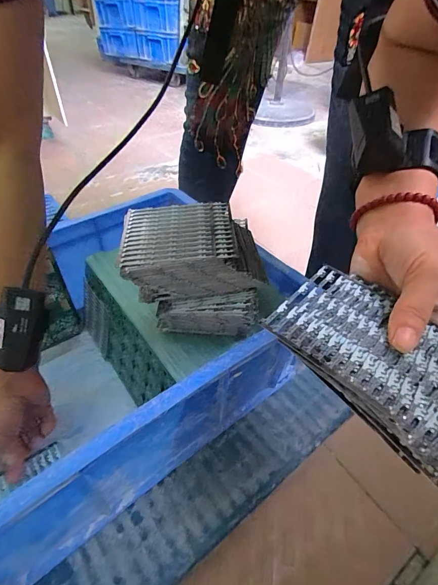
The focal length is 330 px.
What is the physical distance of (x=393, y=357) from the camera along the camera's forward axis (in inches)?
7.99

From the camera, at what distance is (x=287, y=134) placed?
5.408ft

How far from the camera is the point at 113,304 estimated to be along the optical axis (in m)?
0.43

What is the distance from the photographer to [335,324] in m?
0.22

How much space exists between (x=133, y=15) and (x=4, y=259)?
99.15 inches

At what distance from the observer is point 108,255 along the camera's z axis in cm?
48.5

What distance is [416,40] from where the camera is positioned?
0.28 metres

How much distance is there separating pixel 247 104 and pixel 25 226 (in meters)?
0.39

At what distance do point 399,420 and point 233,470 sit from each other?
0.29 m

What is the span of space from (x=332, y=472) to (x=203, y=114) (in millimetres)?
608

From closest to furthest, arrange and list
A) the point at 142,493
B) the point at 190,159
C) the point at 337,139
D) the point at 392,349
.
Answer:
the point at 392,349
the point at 142,493
the point at 337,139
the point at 190,159

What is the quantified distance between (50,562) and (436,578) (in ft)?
1.59

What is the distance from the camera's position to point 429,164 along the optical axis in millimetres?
260

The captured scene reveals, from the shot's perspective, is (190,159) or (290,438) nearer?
(290,438)

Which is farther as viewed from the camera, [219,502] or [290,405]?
[290,405]

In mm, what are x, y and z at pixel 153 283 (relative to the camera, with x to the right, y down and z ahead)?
(-62, -8, 307)

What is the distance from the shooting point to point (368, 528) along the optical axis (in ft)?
1.60

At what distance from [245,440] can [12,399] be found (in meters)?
0.28

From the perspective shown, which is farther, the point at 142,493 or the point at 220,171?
the point at 220,171

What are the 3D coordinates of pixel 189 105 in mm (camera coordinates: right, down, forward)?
(-48, -296, 521)

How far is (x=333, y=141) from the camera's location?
1.416ft

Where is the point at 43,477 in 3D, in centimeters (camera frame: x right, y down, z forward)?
(-13.0, 13.6, 23.9)

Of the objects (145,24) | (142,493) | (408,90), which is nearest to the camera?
(408,90)
